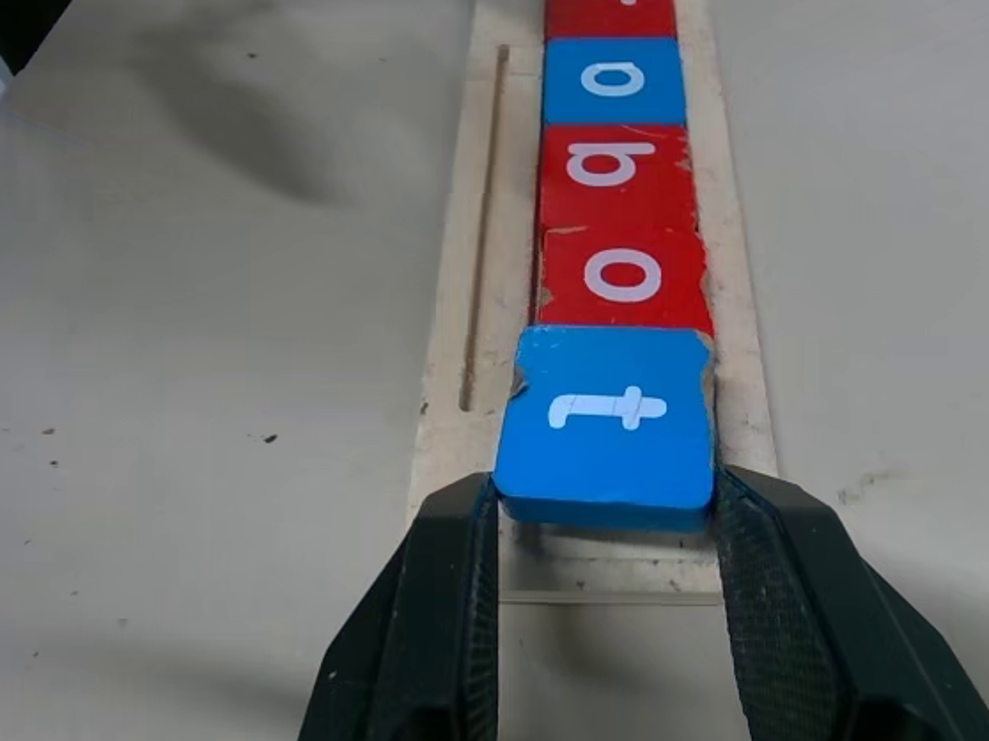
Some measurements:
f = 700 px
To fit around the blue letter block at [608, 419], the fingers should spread 0.03 meters.
